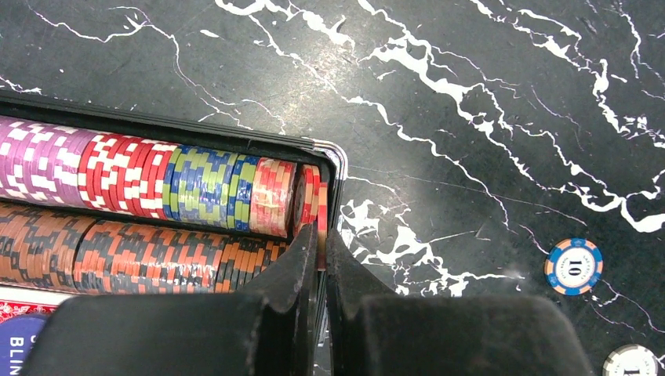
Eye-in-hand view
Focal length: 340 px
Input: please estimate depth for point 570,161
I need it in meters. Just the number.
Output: 0.221
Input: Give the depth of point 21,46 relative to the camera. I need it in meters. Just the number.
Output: 0.187
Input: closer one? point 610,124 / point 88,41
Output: point 88,41
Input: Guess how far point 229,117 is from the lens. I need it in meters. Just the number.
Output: 0.201
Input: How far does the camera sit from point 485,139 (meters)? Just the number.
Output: 0.214
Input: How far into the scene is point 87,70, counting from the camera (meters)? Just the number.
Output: 0.191
